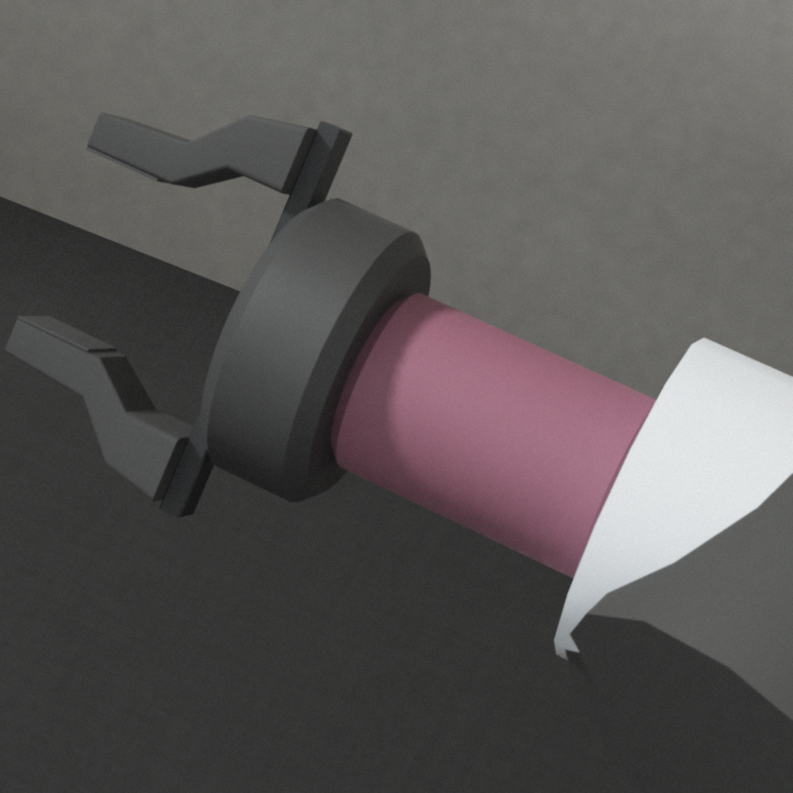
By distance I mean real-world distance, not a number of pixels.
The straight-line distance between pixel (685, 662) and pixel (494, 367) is 89 mm.
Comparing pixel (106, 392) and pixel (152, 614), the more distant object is pixel (152, 614).
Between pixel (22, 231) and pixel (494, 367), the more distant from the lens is pixel (22, 231).
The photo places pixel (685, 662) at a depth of 455 mm.
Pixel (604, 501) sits 495 mm from the camera.
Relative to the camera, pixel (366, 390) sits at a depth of 507 mm.
